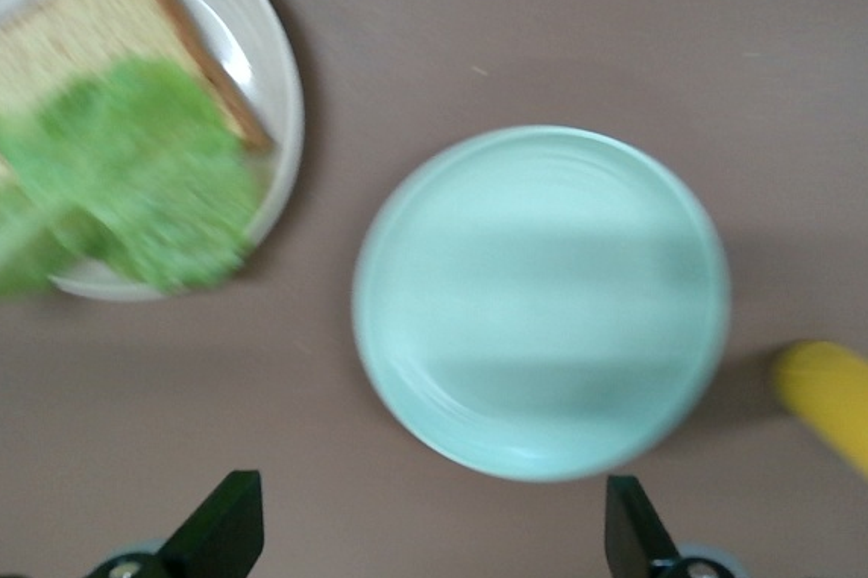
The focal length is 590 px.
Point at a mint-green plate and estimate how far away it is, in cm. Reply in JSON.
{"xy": [540, 279], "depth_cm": 33.8}
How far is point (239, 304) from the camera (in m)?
0.34
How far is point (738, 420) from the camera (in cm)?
36.7
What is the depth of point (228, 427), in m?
0.36
